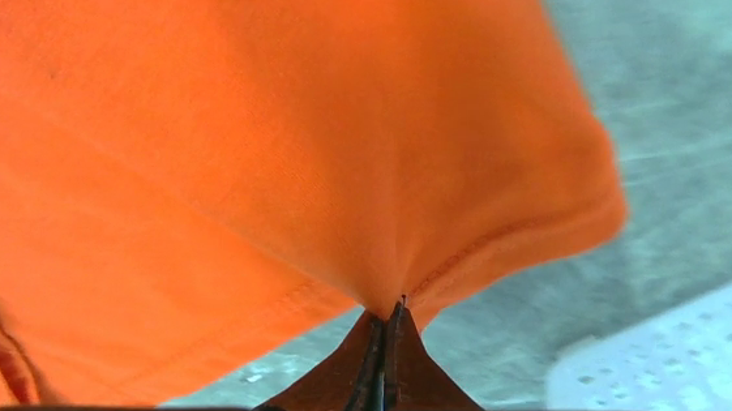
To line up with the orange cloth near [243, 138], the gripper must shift left.
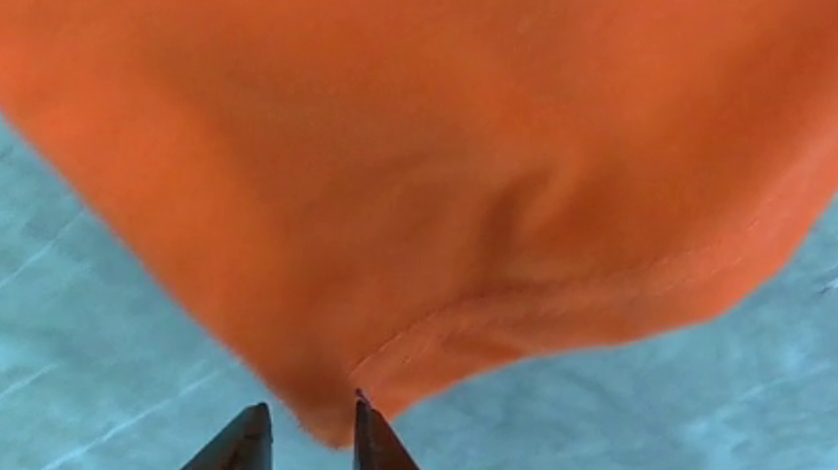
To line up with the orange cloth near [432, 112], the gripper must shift right.
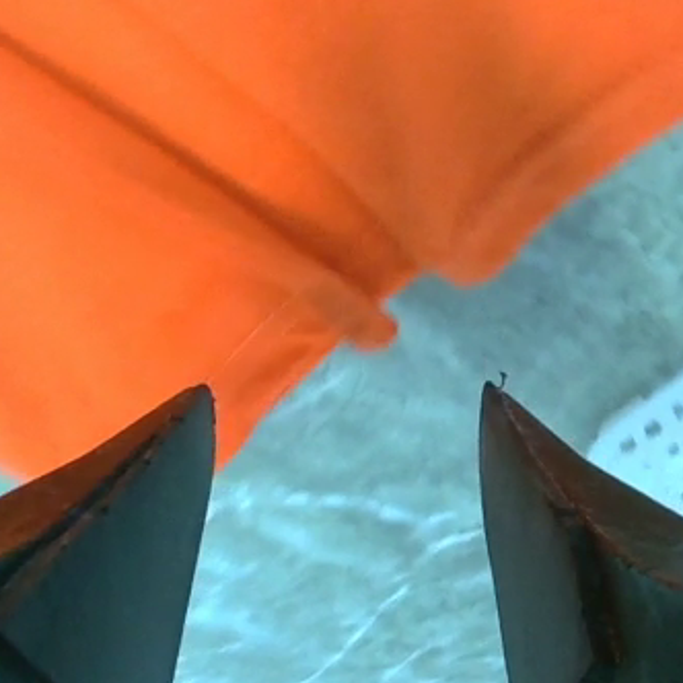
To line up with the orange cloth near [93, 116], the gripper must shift left.
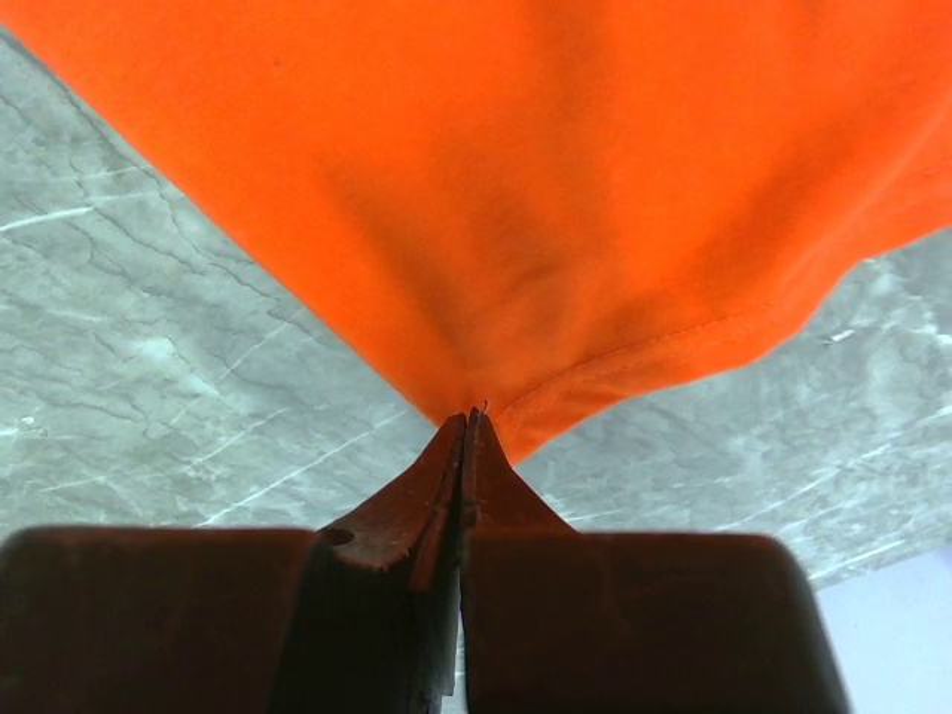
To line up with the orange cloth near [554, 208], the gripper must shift right.
